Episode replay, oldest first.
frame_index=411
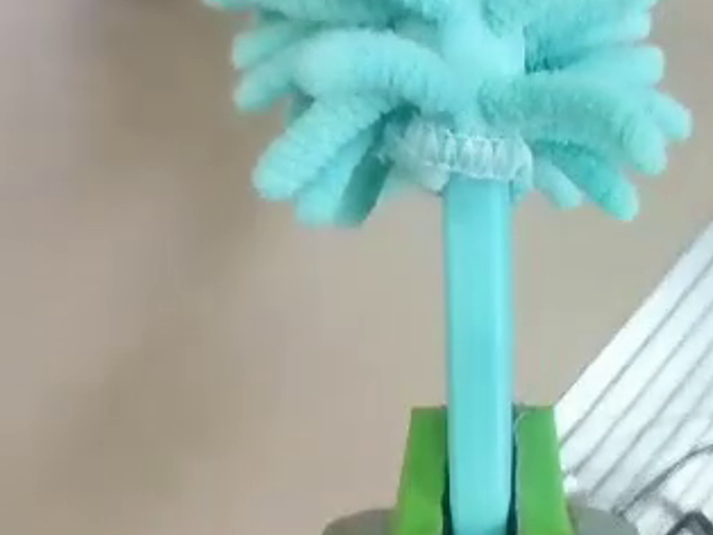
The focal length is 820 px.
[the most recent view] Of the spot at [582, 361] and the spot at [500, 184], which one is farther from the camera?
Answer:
The spot at [582, 361].
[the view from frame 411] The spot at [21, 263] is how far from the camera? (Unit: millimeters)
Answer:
229mm.
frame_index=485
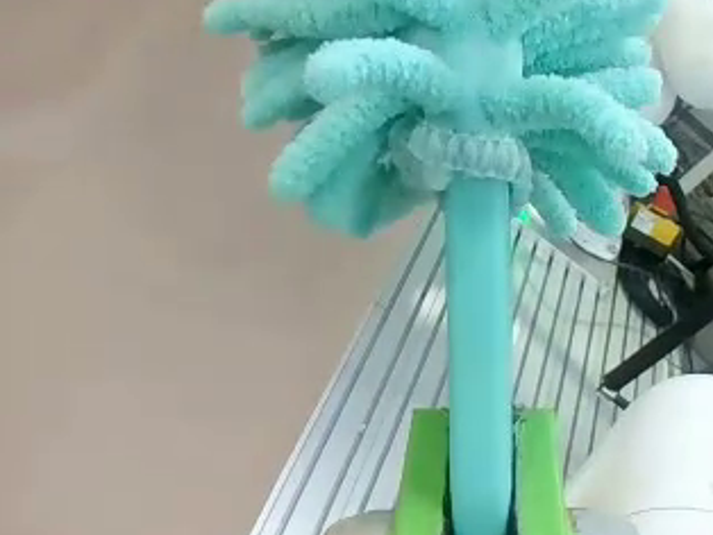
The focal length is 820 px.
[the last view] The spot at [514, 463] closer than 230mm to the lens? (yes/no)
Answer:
Yes.
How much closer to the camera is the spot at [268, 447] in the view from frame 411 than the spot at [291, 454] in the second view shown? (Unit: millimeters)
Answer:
285mm.
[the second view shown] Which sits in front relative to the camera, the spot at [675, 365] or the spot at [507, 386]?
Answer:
The spot at [507, 386].
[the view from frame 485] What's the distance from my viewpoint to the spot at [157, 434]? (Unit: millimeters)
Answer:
519mm.
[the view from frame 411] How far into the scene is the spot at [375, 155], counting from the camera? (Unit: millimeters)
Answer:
121mm.
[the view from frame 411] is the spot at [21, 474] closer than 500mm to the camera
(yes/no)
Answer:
Yes.
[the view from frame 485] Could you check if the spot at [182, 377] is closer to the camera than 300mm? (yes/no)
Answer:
No.
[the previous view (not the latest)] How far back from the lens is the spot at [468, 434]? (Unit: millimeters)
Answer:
122mm.
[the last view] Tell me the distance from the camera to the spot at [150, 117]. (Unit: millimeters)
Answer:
680mm.
